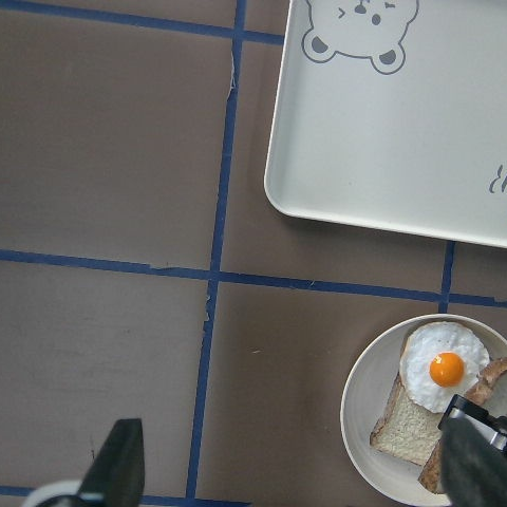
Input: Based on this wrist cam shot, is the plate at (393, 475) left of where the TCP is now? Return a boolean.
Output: False
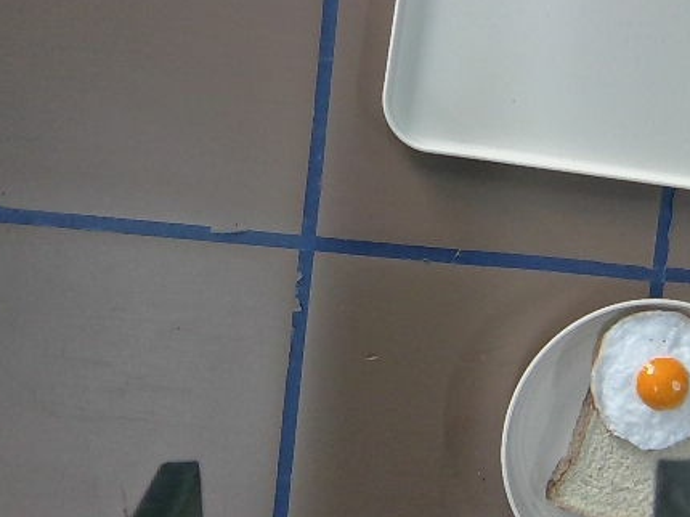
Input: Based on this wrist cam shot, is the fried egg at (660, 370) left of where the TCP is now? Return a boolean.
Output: False
